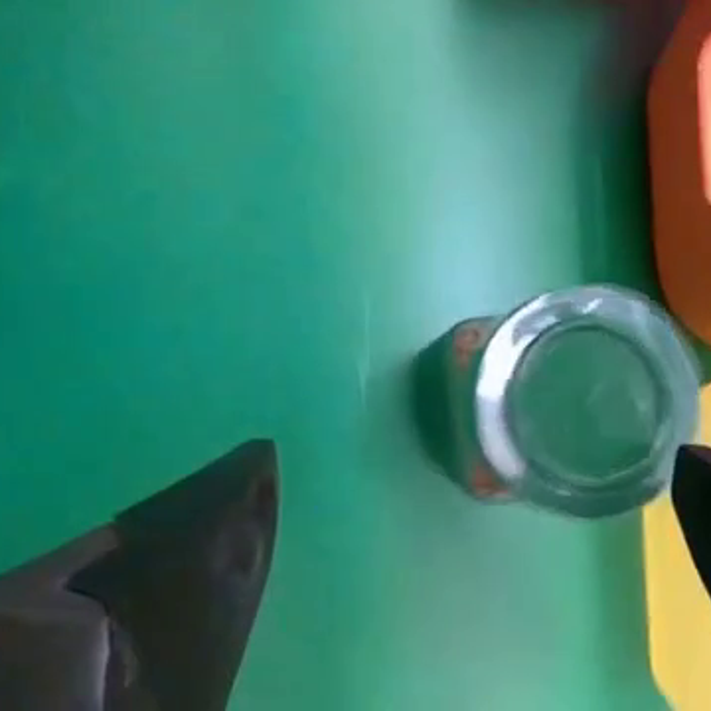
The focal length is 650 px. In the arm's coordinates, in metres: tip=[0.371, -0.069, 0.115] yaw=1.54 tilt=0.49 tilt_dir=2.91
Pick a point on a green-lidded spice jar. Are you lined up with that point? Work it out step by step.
Green-lidded spice jar: at (559, 382)
Spot straight below the gripper: (414, 454)
Gap right in the image ≈ 0.016 m
Gap up in the image ≈ 0.015 m
Image right, in the arm's axes = (cos(yaw), sin(yaw)) = (cos(1.54), sin(1.54)) = (0.031, 1.000)
Image up, in the arm's axes = (-sin(yaw), cos(yaw)) = (-1.000, 0.031)
Move = gap right · image right + gap up · image up = 0.016 · (0.031, 1.000) + 0.015 · (-1.000, 0.031) = (-0.015, 0.016) m
Goal = tip + move = (0.371, -0.069) + (-0.015, 0.016) = (0.356, -0.053) m
Length of the move = √((-0.015)² + 0.016²) = 0.022 m
Lined up (within 0.02 m)? 0.022 ≥ 0.02, so no
